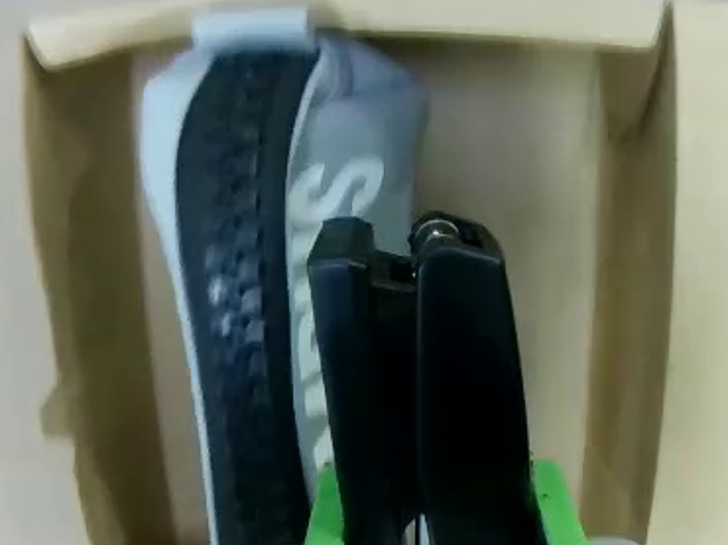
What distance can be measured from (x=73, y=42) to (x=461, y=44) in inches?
5.51

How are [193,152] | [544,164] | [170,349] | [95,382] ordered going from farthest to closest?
[170,349]
[544,164]
[95,382]
[193,152]

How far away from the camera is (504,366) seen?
0.117m

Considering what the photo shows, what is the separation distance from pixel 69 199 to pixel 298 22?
101mm

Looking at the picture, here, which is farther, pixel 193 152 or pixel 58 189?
pixel 58 189

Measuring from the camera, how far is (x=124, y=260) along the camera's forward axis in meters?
0.268

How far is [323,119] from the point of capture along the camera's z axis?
18.7 centimetres

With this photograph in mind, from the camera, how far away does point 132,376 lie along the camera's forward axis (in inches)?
10.65

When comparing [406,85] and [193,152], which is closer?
[193,152]

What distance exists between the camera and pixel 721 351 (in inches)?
7.28

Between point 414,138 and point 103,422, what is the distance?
14.7 centimetres

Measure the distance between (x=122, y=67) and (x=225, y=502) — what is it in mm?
168

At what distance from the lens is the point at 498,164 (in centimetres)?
26.4

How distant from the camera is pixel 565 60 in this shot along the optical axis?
25.4 centimetres

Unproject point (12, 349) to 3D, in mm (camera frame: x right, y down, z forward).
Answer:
(-160, 33, 296)

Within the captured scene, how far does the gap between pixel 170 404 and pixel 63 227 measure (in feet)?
0.343

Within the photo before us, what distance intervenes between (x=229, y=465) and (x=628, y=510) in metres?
0.132

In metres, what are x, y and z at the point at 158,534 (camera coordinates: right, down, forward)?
(-0.089, 0.110, 0.280)

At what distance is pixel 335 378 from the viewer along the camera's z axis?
117mm

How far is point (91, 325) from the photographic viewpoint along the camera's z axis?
23.7 centimetres

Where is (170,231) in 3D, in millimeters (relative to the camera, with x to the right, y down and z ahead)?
(-49, -11, 175)

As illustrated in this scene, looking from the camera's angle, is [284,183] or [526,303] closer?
[284,183]

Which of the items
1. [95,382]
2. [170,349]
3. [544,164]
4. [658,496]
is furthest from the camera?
[170,349]
